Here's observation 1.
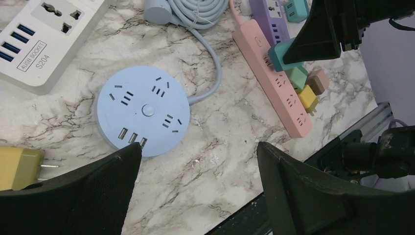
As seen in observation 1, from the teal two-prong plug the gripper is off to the left.
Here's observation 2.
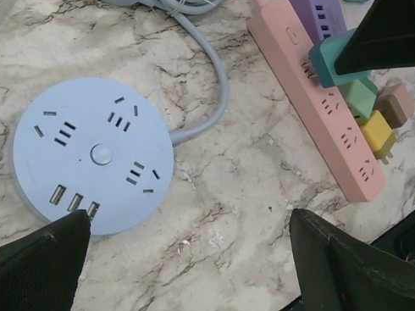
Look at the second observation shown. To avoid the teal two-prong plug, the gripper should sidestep left.
